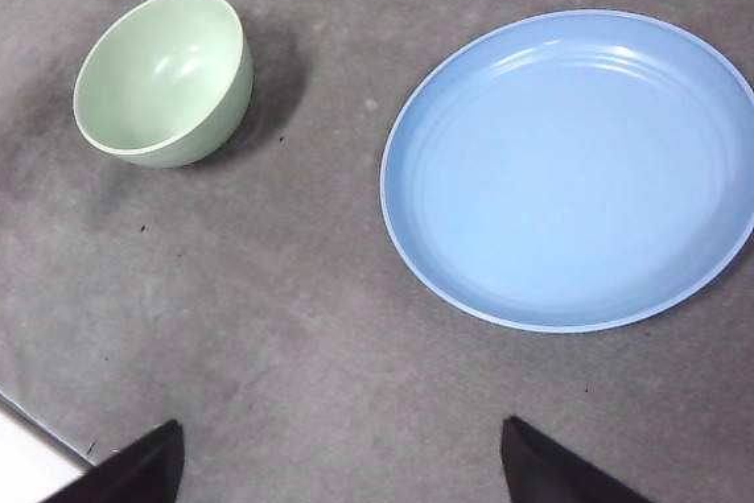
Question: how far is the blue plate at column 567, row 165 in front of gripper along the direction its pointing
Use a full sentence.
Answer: The forward offset of the blue plate at column 567, row 165 from the gripper's fingertips along the tool axis is 24.7 centimeters.

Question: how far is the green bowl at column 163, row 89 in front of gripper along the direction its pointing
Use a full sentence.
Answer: The forward offset of the green bowl at column 163, row 89 from the gripper's fingertips along the tool axis is 38.9 centimeters.

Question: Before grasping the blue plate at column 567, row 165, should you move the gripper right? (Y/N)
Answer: Y

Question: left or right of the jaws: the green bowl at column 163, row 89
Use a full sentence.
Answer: For alignment with the green bowl at column 163, row 89, the direction of travel is left.

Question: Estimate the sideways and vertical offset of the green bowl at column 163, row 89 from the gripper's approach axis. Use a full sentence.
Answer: Aligning the claw with the green bowl at column 163, row 89 in the gripper frame takes 14.0 centimeters left and 5.3 centimeters up.

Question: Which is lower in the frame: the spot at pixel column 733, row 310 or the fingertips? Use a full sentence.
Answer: In the frame, the fingertips appear lower than the spot at pixel column 733, row 310.

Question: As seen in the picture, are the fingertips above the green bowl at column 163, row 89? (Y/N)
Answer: N.

